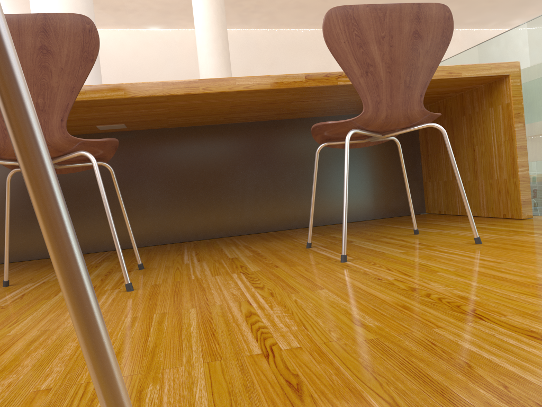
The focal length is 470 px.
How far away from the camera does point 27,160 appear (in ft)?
0.60

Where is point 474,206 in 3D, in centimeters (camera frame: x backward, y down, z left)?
(-210, 2, -91)

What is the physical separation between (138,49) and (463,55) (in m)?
6.44

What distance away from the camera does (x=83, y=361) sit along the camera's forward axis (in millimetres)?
668

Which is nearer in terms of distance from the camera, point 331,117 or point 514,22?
point 331,117

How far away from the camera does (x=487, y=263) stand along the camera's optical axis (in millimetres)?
1069

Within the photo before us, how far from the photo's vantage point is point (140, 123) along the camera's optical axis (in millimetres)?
2063

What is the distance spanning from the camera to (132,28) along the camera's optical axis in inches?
296

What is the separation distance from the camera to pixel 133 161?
2.24 metres

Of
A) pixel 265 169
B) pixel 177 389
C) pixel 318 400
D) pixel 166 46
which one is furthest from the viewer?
pixel 166 46

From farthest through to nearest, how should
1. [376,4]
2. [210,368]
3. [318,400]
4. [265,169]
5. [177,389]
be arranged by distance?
[265,169] > [376,4] > [210,368] > [177,389] > [318,400]

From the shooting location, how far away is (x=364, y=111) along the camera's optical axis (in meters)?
1.32

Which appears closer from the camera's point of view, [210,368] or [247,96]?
[210,368]

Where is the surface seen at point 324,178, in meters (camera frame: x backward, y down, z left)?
(-2.42, -0.13, -0.28)

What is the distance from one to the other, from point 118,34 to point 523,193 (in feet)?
23.5

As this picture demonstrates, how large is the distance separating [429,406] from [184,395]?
0.85 feet

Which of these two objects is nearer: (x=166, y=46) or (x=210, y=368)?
(x=210, y=368)

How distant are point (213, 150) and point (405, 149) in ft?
3.34

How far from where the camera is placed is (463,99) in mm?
2098

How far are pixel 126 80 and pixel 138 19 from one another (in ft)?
3.15

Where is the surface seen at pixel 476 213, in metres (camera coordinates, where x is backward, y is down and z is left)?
(-2.09, 0.04, -0.92)

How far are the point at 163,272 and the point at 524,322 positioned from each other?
1.02 meters

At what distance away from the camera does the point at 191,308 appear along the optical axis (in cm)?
92
